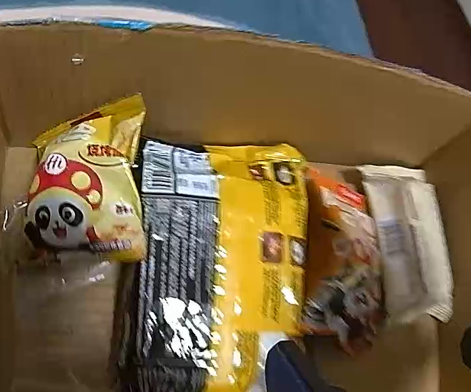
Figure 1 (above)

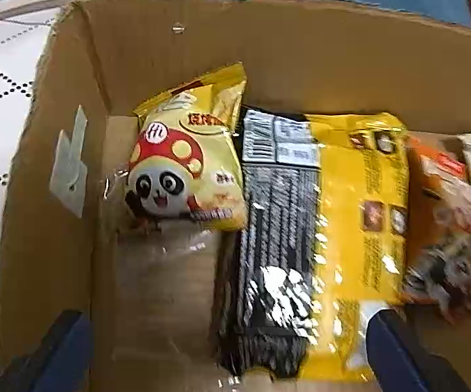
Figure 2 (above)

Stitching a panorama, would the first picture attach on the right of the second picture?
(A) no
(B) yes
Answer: (B)
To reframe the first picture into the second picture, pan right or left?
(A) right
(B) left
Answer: (B)
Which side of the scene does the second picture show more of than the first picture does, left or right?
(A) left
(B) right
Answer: (A)
